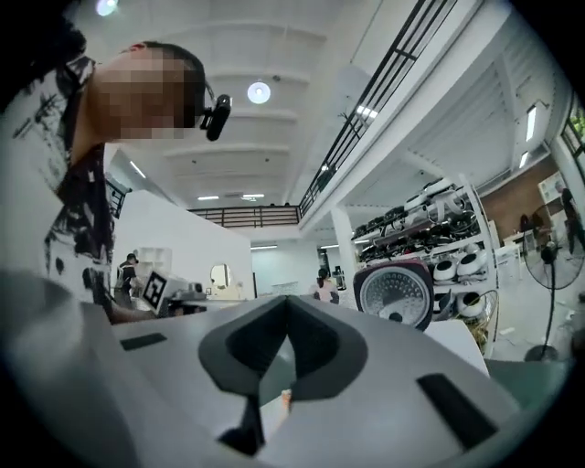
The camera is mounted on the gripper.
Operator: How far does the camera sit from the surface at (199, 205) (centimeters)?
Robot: From the lens, the surface at (199, 205) is about 735.2 centimeters away.
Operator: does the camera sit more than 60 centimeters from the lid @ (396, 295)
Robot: nope
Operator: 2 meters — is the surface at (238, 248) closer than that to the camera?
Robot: nope
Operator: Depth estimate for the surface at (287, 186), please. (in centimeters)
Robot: The surface at (287, 186) is at a depth of 703.0 centimeters.
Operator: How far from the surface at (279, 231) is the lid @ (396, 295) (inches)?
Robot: The distance separating the lid @ (396, 295) and the surface at (279, 231) is roughly 179.8 inches.
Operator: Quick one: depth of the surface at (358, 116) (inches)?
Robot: The estimated depth of the surface at (358, 116) from the camera is 73.3 inches.
